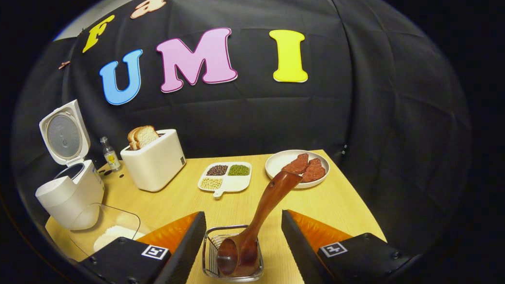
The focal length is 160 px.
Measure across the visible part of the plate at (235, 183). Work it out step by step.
Physical size ≈ 16.5 cm
Edge pixels: (197, 181), (250, 178)
Size in the image = √((250 − 197)² + (181 − 178)²) = 53 px
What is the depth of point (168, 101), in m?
0.634
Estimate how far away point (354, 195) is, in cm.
29.8
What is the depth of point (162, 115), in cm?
66.2
